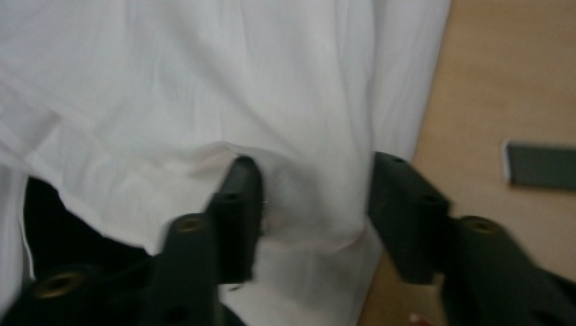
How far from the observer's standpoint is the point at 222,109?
0.511ft

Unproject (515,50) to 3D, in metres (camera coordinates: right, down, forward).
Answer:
(0.118, -0.058, 0.152)

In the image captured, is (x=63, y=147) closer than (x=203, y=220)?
No

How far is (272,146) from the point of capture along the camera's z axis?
127 millimetres

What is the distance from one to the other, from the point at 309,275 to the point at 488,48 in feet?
0.490

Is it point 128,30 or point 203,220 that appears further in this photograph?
point 128,30

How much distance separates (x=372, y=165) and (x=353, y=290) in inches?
1.75

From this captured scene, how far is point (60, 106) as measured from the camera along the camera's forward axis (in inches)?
7.50

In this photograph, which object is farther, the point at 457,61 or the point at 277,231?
the point at 457,61

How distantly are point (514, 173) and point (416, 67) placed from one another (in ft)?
0.213

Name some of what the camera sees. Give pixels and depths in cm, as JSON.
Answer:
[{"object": "hem", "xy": [299, 204], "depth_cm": 10.9}]

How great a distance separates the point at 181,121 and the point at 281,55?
0.216 ft

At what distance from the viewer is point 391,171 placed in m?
0.086

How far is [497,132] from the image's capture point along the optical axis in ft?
0.454

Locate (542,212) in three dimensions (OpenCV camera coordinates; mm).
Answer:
(101, 20, 116)

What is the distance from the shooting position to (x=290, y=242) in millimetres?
113

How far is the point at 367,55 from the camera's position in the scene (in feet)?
0.454

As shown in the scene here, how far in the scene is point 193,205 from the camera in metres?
0.140
